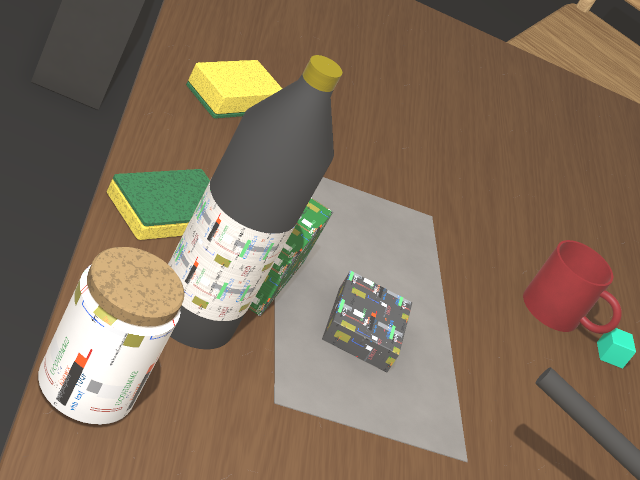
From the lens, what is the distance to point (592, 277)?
5.253 feet

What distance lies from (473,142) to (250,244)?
2.280 feet

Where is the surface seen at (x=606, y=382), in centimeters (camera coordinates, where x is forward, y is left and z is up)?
(154.4, -32.9, -16.4)

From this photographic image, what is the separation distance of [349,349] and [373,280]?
13.8 cm

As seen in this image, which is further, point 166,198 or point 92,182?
point 92,182

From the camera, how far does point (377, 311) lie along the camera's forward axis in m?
1.403

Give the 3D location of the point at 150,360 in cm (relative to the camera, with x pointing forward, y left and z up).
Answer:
(112.3, 14.1, -10.1)

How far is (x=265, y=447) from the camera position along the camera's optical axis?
1228 mm

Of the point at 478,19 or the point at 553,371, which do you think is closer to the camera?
the point at 553,371

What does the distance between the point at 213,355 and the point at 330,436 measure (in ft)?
0.446

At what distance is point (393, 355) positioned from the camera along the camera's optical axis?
136.8 centimetres

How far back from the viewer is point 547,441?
1.416m

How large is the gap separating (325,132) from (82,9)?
55.51 inches

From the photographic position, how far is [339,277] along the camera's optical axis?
1468 millimetres

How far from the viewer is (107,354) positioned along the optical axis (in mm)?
1098

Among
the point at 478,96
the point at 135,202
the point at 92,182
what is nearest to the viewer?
the point at 135,202

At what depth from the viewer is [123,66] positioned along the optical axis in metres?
2.747
